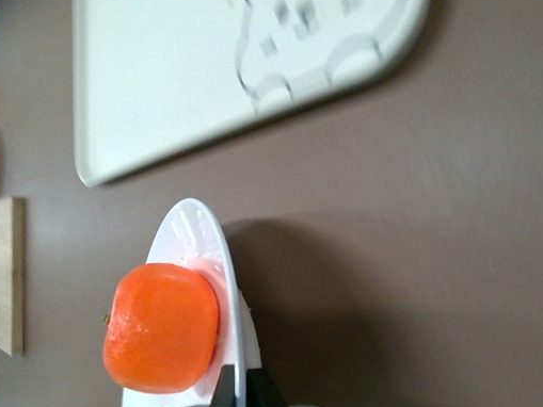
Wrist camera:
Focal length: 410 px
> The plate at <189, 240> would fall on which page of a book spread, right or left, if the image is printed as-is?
Left
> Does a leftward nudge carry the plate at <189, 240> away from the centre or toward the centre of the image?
Away from the centre
